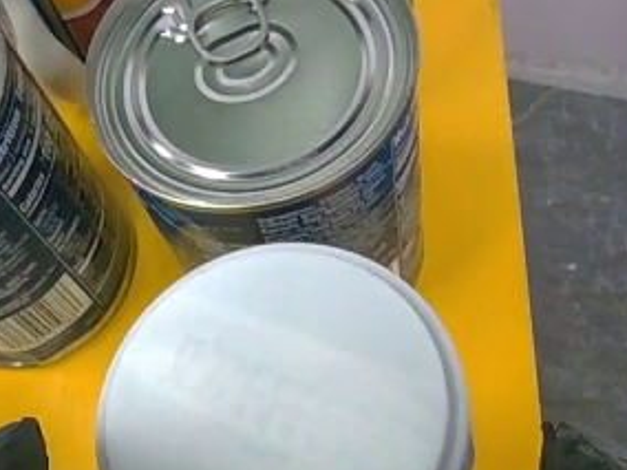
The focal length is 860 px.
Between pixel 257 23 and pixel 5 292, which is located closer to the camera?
pixel 257 23

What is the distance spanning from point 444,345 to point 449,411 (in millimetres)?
12

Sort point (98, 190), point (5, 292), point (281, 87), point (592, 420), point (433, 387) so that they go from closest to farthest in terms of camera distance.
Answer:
1. point (433, 387)
2. point (281, 87)
3. point (5, 292)
4. point (98, 190)
5. point (592, 420)

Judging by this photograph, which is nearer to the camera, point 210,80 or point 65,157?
point 210,80

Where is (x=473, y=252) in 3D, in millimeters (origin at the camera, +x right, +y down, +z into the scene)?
(57, 7, 312)

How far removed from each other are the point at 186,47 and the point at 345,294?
10.9cm

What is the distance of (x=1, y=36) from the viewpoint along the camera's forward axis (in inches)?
9.47

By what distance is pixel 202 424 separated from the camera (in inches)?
5.70

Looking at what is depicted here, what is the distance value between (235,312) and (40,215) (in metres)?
0.125

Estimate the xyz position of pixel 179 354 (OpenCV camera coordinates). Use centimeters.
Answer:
(-2.4, 2.1, 15.2)

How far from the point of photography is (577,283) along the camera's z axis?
66.8 centimetres

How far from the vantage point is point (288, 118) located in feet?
0.719

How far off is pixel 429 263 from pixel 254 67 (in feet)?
0.374

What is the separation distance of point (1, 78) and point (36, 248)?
5.4 centimetres

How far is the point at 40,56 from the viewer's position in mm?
324

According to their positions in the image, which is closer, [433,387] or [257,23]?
[433,387]

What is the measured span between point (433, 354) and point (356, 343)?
0.043ft

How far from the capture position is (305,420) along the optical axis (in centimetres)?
14.1

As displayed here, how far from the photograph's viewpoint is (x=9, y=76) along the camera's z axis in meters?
0.235

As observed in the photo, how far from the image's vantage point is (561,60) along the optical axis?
74.1cm

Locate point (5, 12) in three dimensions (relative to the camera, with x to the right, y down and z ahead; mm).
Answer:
(-109, -77, 314)

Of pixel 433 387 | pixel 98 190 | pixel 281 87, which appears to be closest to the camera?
pixel 433 387

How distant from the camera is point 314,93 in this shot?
22.1 centimetres
